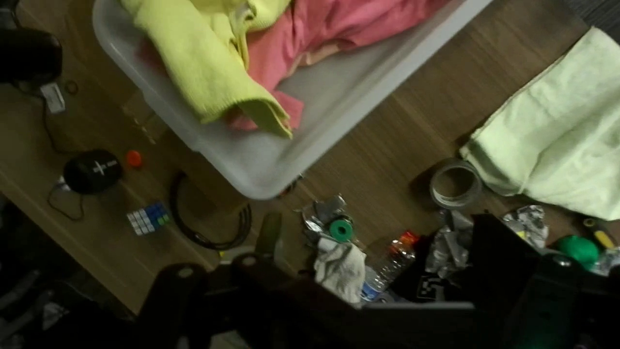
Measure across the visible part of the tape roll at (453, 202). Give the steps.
Physical size ≈ 9.6 cm
Opposite edges: (441, 162), (466, 205)
Size in the image = √((466 − 441)² + (205 − 162)²) = 50 px
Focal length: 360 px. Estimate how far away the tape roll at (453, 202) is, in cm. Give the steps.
Distance from the camera = focal length × physical size ÷ size in the image = 360 × 9.6 ÷ 50 = 69.1 cm
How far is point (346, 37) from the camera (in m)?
0.378
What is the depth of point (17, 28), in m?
0.781
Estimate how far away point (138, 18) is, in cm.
31.8
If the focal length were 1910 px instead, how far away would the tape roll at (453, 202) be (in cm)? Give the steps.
Distance from the camera = focal length × physical size ÷ size in the image = 1910 × 9.6 ÷ 50 = 366.7 cm
